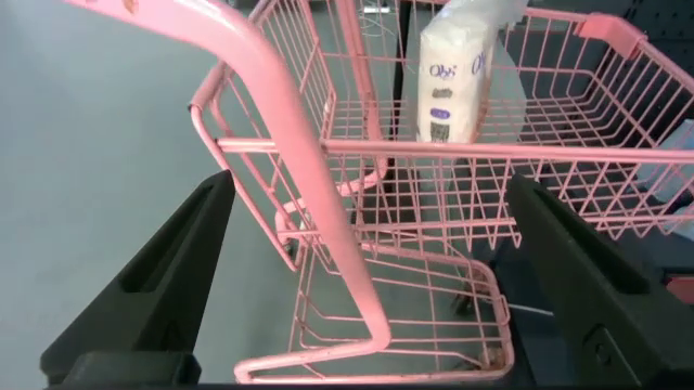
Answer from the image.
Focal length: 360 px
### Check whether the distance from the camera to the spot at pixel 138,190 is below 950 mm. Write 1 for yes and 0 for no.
0

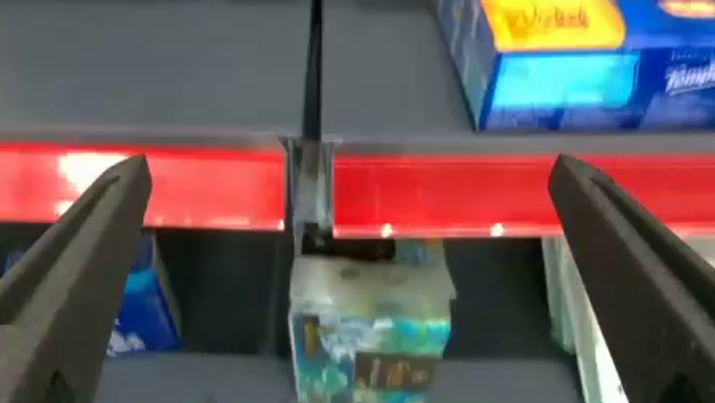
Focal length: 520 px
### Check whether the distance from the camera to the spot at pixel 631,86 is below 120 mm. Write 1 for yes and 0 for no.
0

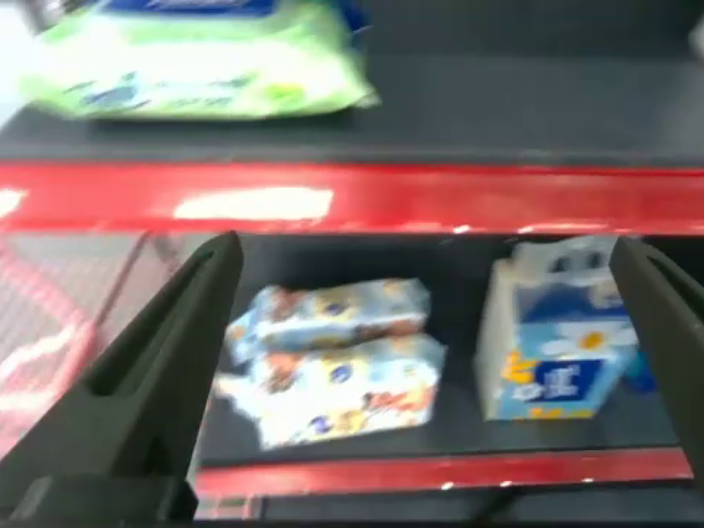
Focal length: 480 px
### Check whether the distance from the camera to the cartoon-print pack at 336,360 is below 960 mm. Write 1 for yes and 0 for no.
1

